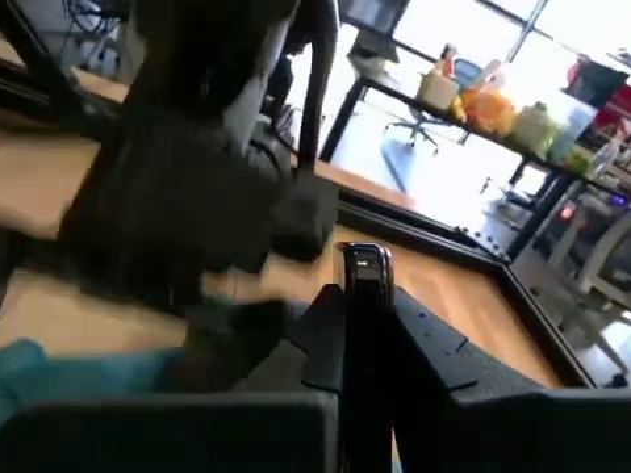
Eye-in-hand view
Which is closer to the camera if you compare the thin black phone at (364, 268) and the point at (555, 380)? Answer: thin black phone at (364, 268)
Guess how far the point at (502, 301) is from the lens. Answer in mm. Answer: 483
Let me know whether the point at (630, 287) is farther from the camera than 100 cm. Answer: Yes.
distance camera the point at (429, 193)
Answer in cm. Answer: 322.2
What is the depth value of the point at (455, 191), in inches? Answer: 139.6
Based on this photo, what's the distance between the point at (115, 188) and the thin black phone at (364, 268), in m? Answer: 0.089
